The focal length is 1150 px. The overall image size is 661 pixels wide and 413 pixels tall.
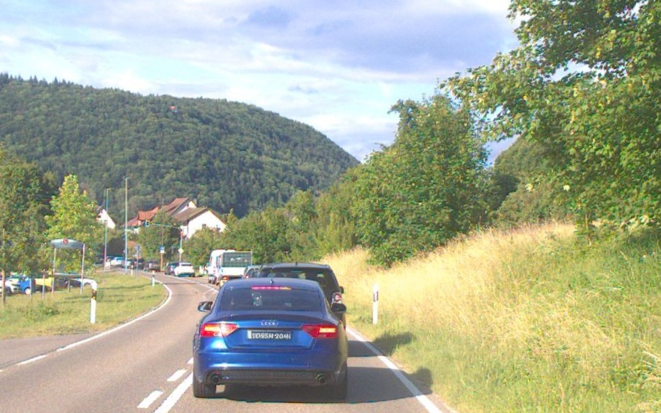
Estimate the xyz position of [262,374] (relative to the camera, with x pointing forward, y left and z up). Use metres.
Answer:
(12.58, 0.75, -1.77)

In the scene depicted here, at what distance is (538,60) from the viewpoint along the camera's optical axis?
878 inches

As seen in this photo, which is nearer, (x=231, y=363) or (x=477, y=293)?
(x=231, y=363)

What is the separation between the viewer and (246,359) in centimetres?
1252

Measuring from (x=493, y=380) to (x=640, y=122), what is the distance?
7334 mm

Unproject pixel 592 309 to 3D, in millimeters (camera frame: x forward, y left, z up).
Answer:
(17514, -4008, -1498)

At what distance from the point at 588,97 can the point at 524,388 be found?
7790 millimetres

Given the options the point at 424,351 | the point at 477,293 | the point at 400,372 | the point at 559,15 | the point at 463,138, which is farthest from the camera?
the point at 463,138

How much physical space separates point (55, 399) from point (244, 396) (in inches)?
84.6

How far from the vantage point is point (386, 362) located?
19.2m

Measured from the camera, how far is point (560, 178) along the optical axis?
78.1 feet

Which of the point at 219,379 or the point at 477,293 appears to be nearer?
the point at 219,379

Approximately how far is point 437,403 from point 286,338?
6.46 ft

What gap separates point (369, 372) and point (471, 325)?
5.86 metres

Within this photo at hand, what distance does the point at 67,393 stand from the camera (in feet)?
44.9

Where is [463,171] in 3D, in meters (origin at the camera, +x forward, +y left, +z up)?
(51.85, -5.99, 1.48)

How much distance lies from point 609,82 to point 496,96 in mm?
2188

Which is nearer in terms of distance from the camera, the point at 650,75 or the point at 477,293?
the point at 650,75

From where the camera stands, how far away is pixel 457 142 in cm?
5197

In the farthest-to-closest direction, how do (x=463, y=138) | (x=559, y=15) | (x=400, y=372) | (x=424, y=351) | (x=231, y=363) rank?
(x=463, y=138)
(x=559, y=15)
(x=424, y=351)
(x=400, y=372)
(x=231, y=363)

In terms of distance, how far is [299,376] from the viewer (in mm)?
12575

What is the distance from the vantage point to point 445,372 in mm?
15552

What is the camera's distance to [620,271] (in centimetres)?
2063
